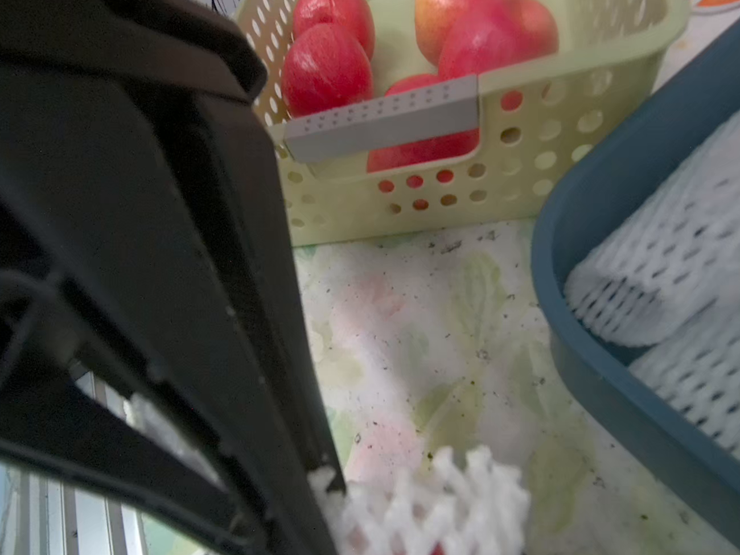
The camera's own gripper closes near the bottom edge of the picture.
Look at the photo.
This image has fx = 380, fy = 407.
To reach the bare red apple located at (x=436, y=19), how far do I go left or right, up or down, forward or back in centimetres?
Right by 4.1 centimeters / up by 14.2 centimeters / forward by 22.1 centimeters

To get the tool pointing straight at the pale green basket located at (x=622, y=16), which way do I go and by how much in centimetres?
Right by 10.6 centimeters / up by 12.6 centimeters

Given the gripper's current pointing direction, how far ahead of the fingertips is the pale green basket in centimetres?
Roughly 13.5 centimeters

